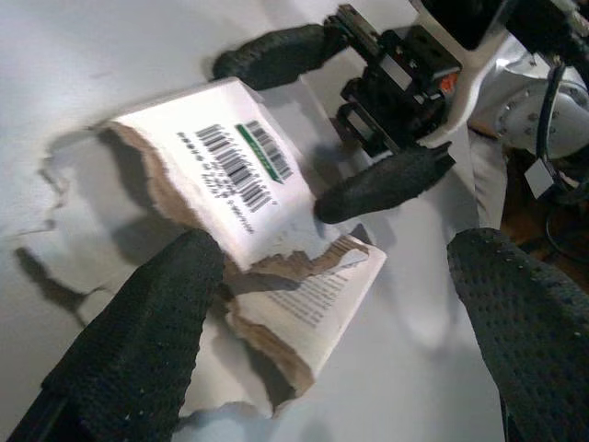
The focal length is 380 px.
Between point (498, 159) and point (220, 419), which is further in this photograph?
point (498, 159)

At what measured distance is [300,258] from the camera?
143 millimetres

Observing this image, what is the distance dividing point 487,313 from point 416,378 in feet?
0.41

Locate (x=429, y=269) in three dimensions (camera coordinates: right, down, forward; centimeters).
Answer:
(8.2, 3.0, 23.4)

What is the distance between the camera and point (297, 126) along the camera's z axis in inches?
8.06

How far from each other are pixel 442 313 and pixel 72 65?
22.4 centimetres

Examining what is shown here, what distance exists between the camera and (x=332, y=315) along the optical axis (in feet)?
0.45

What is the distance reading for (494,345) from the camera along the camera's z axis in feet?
0.26

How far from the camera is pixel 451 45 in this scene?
17.1cm

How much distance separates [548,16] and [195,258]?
15.4 centimetres

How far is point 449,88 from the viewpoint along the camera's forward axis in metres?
0.18

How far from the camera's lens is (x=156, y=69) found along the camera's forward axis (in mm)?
161

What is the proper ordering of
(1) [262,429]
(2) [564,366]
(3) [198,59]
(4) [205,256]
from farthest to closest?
(3) [198,59] → (1) [262,429] → (4) [205,256] → (2) [564,366]

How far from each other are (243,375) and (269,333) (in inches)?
0.88

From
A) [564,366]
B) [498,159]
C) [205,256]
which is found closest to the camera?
[564,366]

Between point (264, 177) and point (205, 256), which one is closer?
point (205, 256)

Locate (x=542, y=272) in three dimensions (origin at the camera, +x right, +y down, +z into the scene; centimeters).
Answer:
(4.7, 1.0, 7.2)

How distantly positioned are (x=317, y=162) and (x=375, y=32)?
0.236 ft

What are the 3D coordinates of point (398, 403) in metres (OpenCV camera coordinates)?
(0.048, 0.087, 0.177)

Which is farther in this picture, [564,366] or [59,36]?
[59,36]

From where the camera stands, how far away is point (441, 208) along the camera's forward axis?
269mm

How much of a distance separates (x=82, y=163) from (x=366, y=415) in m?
0.15

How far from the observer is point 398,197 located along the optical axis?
0.527 ft
